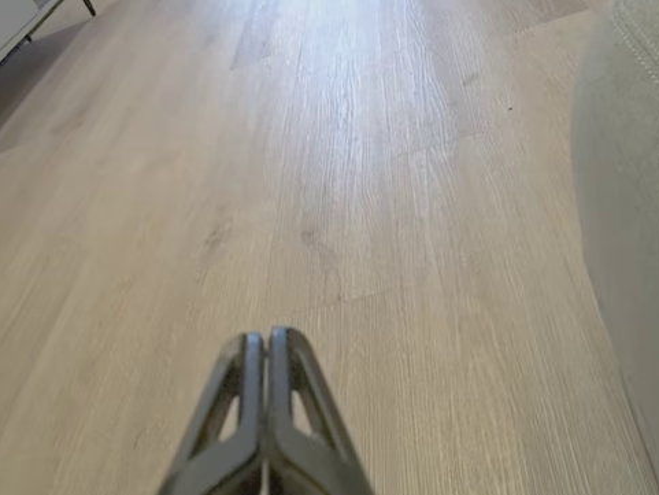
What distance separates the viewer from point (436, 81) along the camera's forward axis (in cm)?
119.8

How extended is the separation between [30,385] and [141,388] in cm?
20.3

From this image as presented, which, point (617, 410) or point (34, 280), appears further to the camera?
point (34, 280)

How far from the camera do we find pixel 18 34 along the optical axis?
201.1 centimetres

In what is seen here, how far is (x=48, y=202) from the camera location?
1389 mm

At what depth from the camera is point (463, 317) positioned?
0.758 meters

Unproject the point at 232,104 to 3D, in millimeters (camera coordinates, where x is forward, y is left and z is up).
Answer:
(1438, 209, 304)

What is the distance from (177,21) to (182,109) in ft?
2.384

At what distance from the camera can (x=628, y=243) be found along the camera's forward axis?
1.165ft

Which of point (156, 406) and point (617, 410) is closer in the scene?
point (617, 410)

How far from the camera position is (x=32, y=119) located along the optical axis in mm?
1875

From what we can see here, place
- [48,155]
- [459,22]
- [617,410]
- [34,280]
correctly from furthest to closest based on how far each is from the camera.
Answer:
[48,155], [459,22], [34,280], [617,410]

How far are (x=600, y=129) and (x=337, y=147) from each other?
0.760m

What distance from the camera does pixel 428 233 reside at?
89.0 cm

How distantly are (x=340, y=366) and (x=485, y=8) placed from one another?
894mm

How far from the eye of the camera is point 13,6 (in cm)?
201.0

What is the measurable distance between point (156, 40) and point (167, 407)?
1.510 metres

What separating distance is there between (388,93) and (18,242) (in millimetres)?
770

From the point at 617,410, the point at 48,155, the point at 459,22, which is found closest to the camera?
the point at 617,410

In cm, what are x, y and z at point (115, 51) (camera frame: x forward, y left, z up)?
(212.7, 68.9, 63.1)

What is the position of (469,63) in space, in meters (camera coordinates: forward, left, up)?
(1.203, -0.238, 0.317)

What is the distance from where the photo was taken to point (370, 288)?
84.4 cm

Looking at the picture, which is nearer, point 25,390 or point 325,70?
point 25,390
